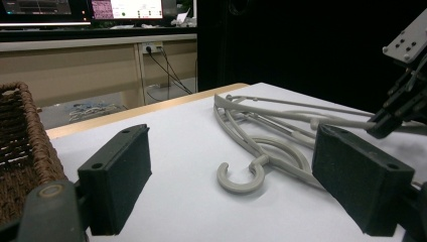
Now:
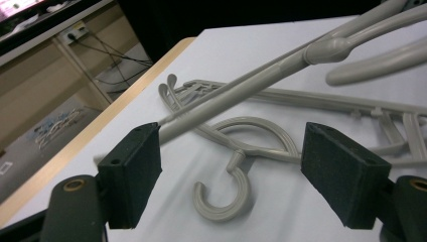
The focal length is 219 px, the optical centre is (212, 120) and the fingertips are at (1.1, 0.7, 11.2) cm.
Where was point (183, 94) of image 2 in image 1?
[233, 110]
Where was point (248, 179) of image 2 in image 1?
[264, 177]
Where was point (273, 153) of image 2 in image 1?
[291, 166]
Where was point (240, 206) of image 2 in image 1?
[252, 188]
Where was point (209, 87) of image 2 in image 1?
[254, 114]
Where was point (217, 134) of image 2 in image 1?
[251, 141]
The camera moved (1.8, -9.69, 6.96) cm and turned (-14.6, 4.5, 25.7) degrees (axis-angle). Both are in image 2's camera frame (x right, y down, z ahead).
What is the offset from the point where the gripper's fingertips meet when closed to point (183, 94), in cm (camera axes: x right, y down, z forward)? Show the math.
In image 1: (233, 110)
Lens distortion: small
Without the rotation = (233, 110) rotated by (14.6, -4.5, -25.7) degrees = (197, 49)
Disparity in y = 49 - 94 = -45 px
Pixels from centre = 49 - 120 = -71 px
Depth = (focal length * move down - pixels from centre * move ahead) / disparity = (219 * (-9.69) - (-71) * 6.96) / (-45) = (-2122.11 - (-494.16)) / (-45) = -1627.95 / (-45) = 36.2 cm
Right of the camera = (x - centre x) * depth / focal length = (183 - 212) * 36.2 / 219 = -4.8 cm
Down from the camera = (y - centre y) * depth / focal length = (94 - 120) * 36.2 / 219 = -4.3 cm
From the fingertips = (right, down, depth) - fingertips = (-4.8, -4.3, 36.2) - (1.1, 0.7, 11.2) = (-5.9, -5.0, 25.0) cm
Between the fingers? no
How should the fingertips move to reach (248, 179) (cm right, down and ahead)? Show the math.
In image 1: (264, 177)
Lens distortion: small
Without the rotation = (264, 177) rotated by (14.6, -4.5, -25.7) degrees = (252, 98)
Disparity in y = 98 - 179 = -81 px
Pixels from centre = 98 - 120 = -22 px
Depth = (focal length * move down - pixels from centre * move ahead) / disparity = (219 * (-9.69) - (-22) * 6.96) / (-81) = (-2122.11 - (-153.12)) / (-81) = -1968.99 / (-81) = 24.3 cm
Right of the camera = (x - centre x) * depth / focal length = (248 - 212) * 24.3 / 219 = 4.0 cm
Down from the camera = (y - centre y) * depth / focal length = (179 - 120) * 24.3 / 219 = 6.5 cm
From the fingertips = (right, down, depth) - fingertips = (4.0, 6.5, 24.3) - (1.1, 0.7, 11.2) = (2.9, 5.8, 13.1) cm
Between the fingers? no
